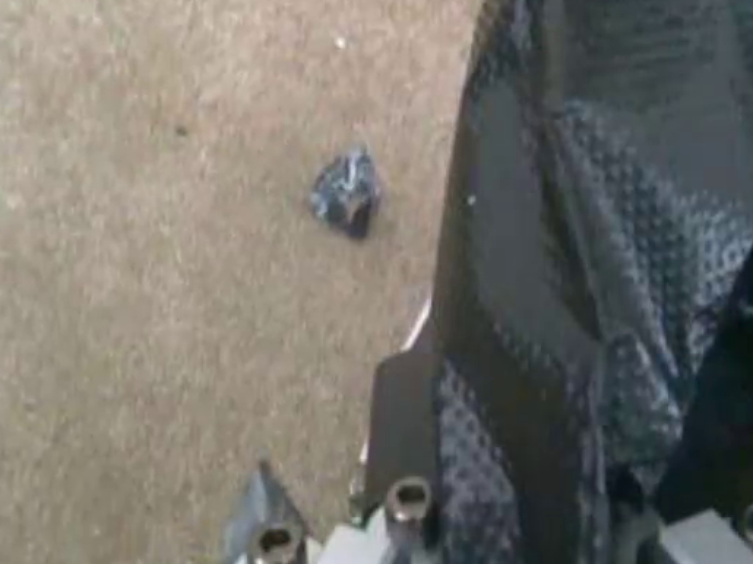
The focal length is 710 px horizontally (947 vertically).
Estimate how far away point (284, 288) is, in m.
0.415
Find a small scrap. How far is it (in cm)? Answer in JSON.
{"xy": [347, 190], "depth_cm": 44.3}
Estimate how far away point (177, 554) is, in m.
0.361
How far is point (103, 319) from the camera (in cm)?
37.6
